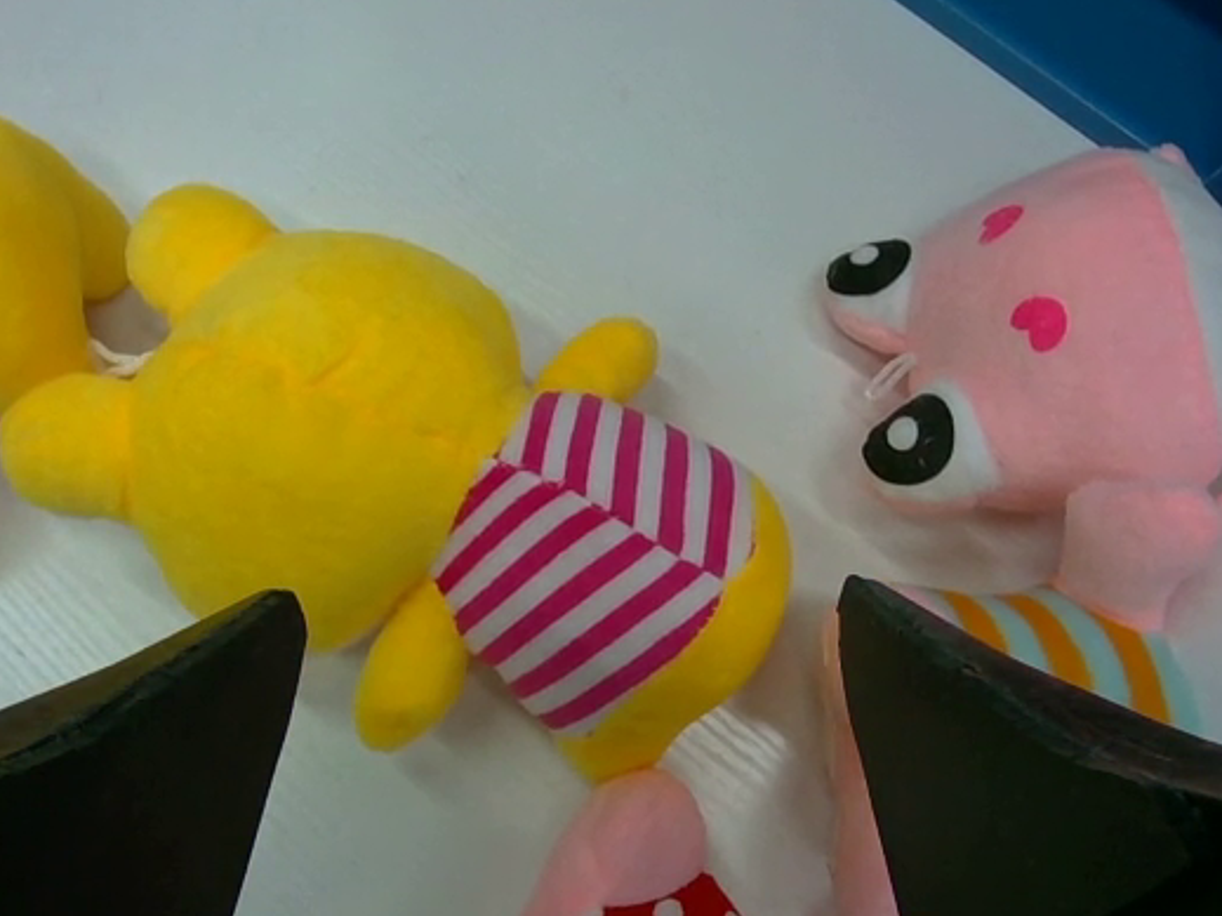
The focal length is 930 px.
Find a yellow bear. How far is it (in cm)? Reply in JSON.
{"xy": [337, 436], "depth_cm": 21.9}
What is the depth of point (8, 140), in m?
0.248
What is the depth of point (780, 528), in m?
0.236
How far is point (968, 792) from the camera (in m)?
0.096
